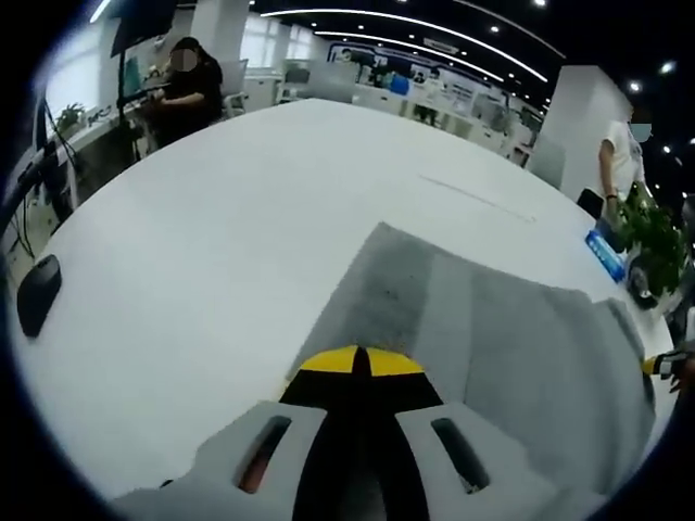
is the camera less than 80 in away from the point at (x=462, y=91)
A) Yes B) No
B
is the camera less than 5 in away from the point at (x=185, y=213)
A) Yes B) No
B
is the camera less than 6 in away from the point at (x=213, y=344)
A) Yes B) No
A
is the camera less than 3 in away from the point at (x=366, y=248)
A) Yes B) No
B
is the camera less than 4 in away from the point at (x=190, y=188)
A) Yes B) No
B
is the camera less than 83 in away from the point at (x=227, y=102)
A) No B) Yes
B
